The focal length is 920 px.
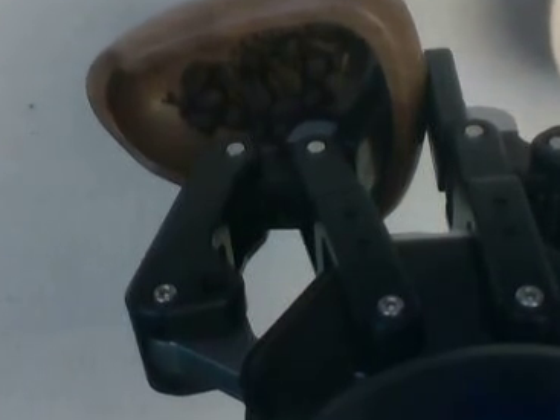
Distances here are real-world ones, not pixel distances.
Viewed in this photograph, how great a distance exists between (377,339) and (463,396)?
19mm

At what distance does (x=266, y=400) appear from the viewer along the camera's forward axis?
13.4 centimetres

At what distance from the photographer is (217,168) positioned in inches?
7.12

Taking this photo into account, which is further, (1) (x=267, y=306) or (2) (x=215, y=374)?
(1) (x=267, y=306)

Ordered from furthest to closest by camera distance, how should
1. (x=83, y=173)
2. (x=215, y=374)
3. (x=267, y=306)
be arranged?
(x=267, y=306), (x=83, y=173), (x=215, y=374)

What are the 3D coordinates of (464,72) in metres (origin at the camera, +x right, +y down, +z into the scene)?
(0.078, -0.058, 0.391)

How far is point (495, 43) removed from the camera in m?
0.383

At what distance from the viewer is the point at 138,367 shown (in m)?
0.489

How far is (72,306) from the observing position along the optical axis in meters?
0.465

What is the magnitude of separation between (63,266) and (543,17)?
9.73 inches

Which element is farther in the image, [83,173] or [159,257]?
[83,173]

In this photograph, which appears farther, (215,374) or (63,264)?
(63,264)

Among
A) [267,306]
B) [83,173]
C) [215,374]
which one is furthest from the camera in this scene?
[267,306]

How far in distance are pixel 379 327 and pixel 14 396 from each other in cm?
41.0

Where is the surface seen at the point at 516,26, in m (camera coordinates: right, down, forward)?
(0.096, -0.074, 0.379)

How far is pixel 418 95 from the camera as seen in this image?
20.5 cm

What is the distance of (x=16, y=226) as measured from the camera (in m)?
0.437

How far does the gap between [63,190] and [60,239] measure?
2.8 cm

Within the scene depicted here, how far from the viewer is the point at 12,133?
409 mm

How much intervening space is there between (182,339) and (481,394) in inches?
2.28

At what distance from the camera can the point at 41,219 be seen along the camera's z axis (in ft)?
1.426

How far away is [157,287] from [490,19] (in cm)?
26.1

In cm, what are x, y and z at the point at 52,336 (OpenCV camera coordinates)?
(-11.6, 6.5, 47.6)
